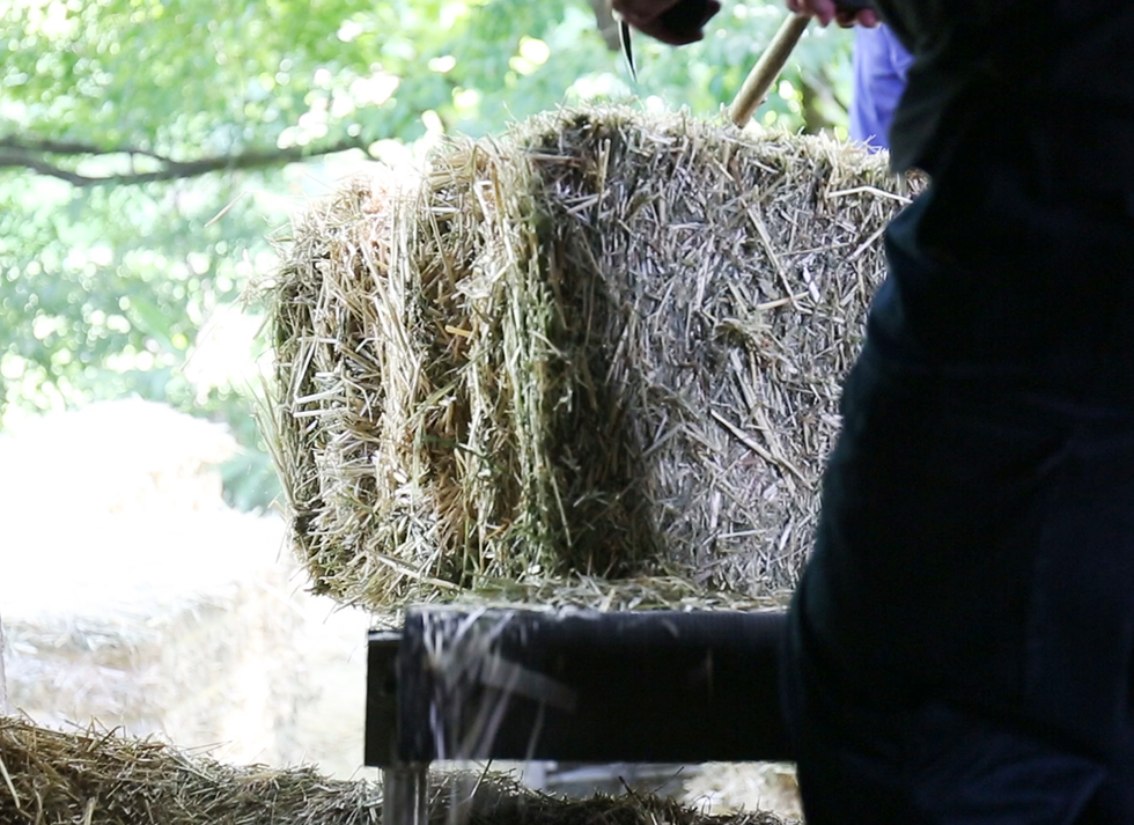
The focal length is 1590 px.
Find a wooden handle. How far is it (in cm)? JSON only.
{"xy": [767, 68], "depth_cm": 162.3}
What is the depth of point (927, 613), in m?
1.031
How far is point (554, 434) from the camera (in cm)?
133.9
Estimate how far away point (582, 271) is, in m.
1.342
